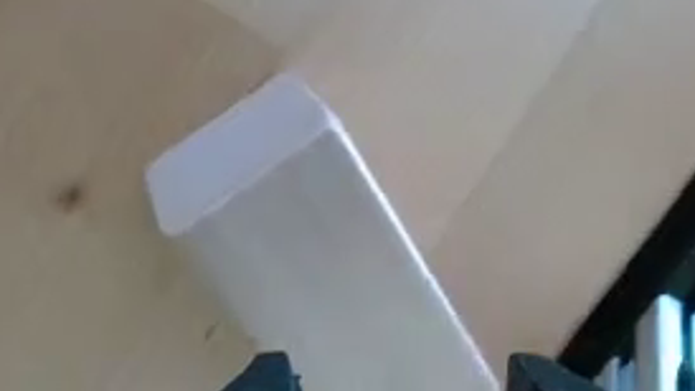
Of the surface at (x=29, y=123) and the surface at (x=650, y=336), the more distant from the viewpoint is the surface at (x=650, y=336).
From where the picture was taken, the surface at (x=120, y=105) is about 13.3cm away.
Looking through the camera, the surface at (x=607, y=204) is about 18.0cm away.
The camera sees the surface at (x=536, y=184) at a depth of 17.0cm.
